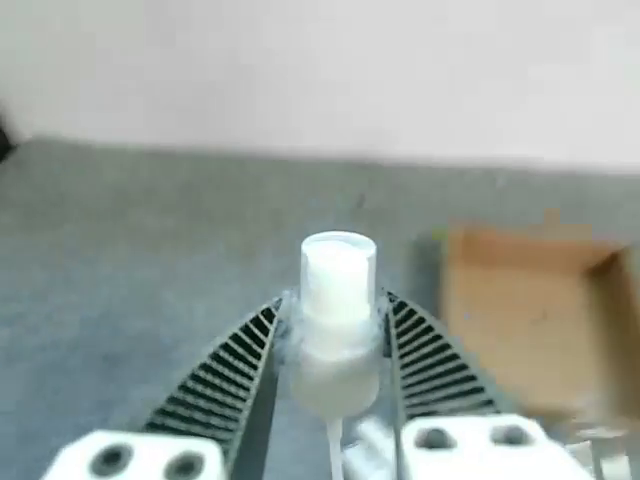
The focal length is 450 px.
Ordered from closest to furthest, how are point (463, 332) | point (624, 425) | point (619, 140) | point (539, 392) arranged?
1. point (624, 425)
2. point (539, 392)
3. point (463, 332)
4. point (619, 140)

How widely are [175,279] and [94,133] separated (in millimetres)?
248

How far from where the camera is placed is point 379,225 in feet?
1.501

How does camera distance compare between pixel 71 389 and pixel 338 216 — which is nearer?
pixel 71 389

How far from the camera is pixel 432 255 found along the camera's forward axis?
430 millimetres

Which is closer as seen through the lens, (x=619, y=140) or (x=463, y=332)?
(x=463, y=332)

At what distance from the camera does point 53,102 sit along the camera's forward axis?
1.725 feet

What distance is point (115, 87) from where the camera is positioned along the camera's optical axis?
50.1cm

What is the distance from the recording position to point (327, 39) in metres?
0.433

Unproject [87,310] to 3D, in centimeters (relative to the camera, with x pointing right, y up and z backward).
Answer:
(-21.0, -6.4, -41.1)

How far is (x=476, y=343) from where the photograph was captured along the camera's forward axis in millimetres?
367

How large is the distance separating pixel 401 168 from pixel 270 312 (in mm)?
413

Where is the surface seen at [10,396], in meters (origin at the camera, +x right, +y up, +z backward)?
(-0.247, -0.125, -0.361)

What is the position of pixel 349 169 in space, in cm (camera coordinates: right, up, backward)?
(3.4, 8.1, -51.6)

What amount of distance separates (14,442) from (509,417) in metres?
0.385

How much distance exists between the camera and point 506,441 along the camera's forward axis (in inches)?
3.06

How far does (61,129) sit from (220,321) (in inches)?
13.59

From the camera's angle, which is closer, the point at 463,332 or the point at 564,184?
the point at 463,332

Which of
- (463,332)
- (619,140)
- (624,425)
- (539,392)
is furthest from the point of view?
(619,140)

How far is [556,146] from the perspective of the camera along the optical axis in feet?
1.612

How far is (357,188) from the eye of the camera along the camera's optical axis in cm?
49.5

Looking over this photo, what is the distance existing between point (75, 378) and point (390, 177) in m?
0.358

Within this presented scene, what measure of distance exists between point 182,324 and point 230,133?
0.779 feet
